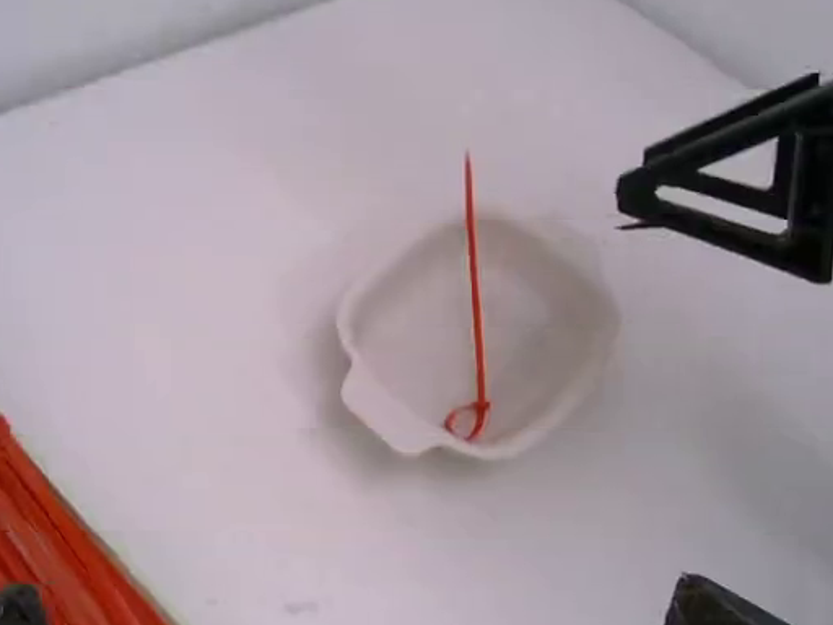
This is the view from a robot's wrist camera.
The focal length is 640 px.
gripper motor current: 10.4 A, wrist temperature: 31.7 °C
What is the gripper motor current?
The gripper motor current is 10.4 A.
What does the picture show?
A white dish with a thin red looped strip resting in it sits on a white surface, with a black gripper finger at the right and a bundle of red strips at the lower left.
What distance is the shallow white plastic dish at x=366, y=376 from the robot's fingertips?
25 cm
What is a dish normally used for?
It is normally used for holding food or small items.
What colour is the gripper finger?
Black
